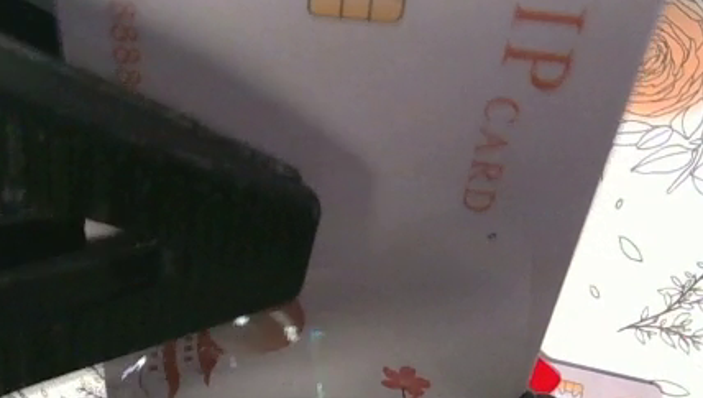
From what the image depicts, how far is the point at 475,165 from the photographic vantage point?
7.4 centimetres

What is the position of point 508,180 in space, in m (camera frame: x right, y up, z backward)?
(0.016, 0.002, -0.075)

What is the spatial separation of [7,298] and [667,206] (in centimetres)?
20.6

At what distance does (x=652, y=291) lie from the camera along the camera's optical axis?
23.0 centimetres

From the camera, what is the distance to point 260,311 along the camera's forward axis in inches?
3.33

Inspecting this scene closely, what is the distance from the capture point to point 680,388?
0.23m

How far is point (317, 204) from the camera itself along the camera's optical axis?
7.4cm

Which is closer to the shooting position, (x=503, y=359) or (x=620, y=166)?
(x=503, y=359)

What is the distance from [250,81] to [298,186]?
0.01 m

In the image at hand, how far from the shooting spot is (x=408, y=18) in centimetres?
6.5

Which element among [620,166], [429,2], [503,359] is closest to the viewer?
[429,2]

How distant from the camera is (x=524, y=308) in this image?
84 mm

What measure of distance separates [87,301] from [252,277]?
0.02m

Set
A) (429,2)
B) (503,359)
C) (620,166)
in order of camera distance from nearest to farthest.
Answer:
(429,2)
(503,359)
(620,166)

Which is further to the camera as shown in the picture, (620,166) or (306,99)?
(620,166)

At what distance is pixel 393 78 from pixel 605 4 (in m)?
0.02

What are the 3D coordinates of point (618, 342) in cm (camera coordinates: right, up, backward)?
(8.6, -4.6, -23.5)

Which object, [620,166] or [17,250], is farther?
[620,166]

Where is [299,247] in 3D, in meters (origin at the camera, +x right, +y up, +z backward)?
(-0.006, -0.005, -0.075)

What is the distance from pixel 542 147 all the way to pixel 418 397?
39mm

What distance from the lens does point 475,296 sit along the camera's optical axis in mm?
83

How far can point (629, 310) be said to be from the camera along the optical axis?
0.763ft

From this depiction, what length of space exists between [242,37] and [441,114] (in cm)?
2.1
